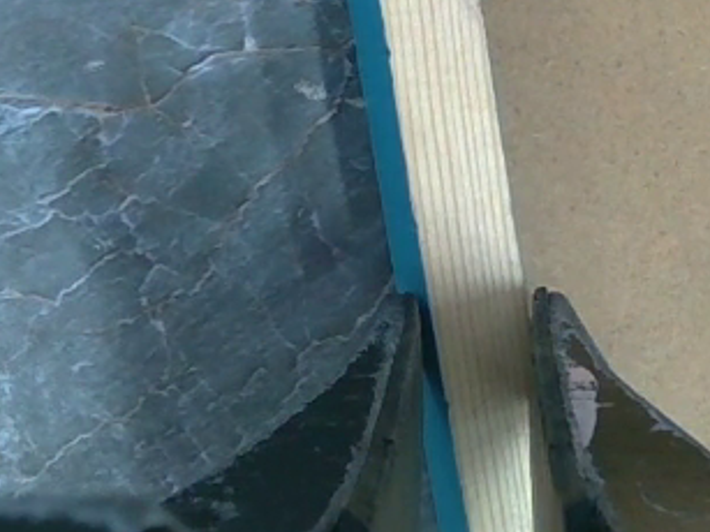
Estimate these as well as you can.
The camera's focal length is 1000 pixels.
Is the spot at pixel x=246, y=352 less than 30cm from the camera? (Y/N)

Y

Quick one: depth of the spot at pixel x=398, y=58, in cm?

The camera is 13.7cm from the spot at pixel x=398, y=58.

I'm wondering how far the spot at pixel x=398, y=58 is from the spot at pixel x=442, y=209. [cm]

~2.2cm

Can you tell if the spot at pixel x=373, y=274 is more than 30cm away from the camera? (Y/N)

N

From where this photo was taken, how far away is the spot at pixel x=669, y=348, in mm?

Close to 159mm.

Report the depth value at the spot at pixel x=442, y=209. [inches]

Around 5.5in.

